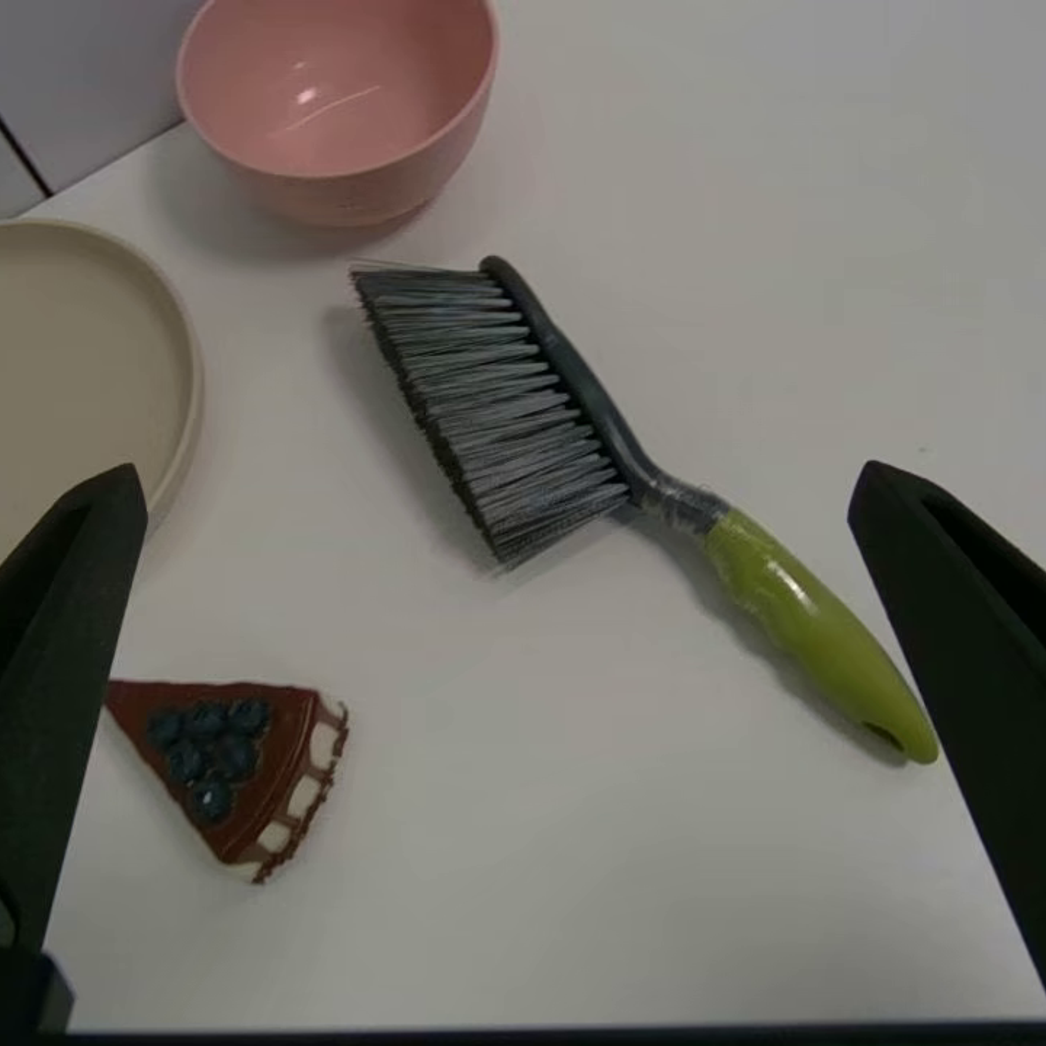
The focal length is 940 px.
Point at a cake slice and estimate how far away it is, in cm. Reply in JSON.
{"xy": [241, 743], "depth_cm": 33.5}
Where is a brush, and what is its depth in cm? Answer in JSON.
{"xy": [545, 462], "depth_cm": 37.7}
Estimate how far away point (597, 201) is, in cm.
47.1
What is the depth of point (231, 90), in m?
0.460
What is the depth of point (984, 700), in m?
0.093
